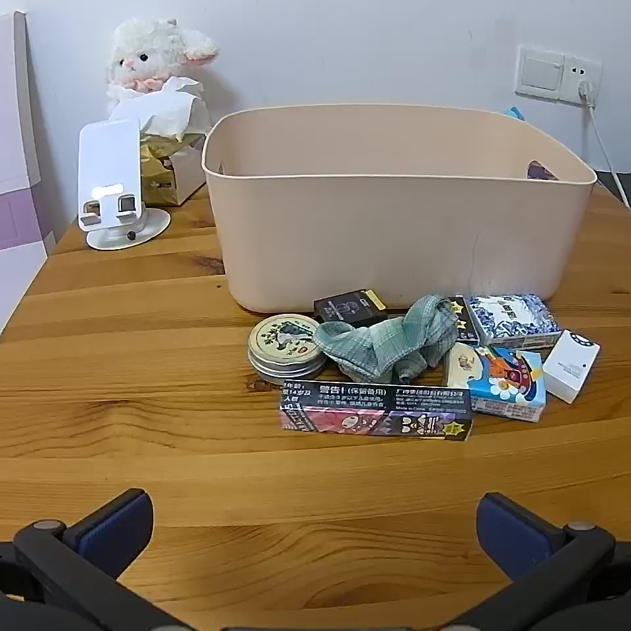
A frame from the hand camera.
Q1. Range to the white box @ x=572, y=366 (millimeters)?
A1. 310

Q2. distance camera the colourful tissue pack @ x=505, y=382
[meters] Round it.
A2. 0.29

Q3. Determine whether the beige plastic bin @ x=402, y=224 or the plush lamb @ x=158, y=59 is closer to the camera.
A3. beige plastic bin

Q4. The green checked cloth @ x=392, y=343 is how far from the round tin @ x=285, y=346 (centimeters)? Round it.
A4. 8

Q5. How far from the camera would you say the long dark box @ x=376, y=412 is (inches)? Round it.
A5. 11

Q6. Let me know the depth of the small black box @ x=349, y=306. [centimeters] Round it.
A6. 33

